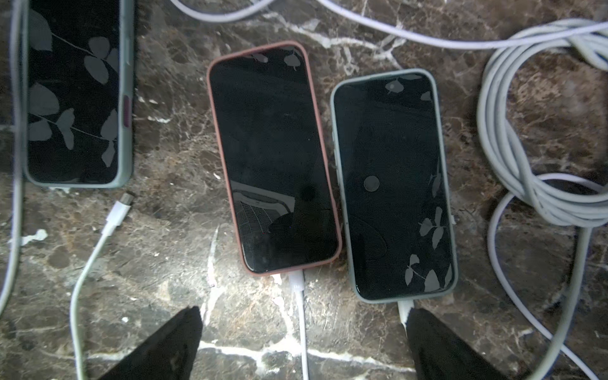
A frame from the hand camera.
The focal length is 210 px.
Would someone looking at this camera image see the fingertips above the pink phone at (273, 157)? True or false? false
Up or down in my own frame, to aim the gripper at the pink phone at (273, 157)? up
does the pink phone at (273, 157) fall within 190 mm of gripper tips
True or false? true
